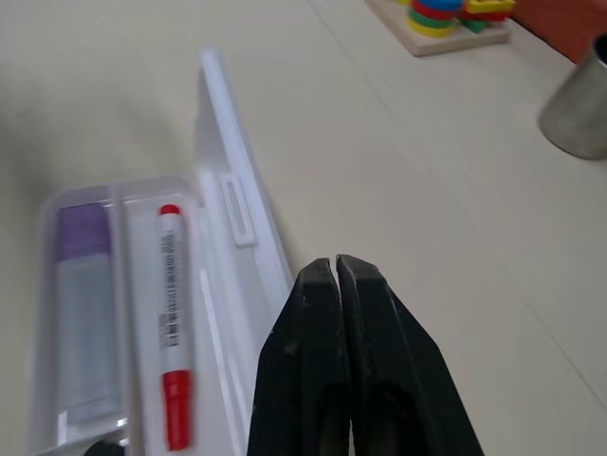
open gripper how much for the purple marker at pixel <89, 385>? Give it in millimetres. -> approximately 28 mm
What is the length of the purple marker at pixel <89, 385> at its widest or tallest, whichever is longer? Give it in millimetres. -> approximately 117 mm
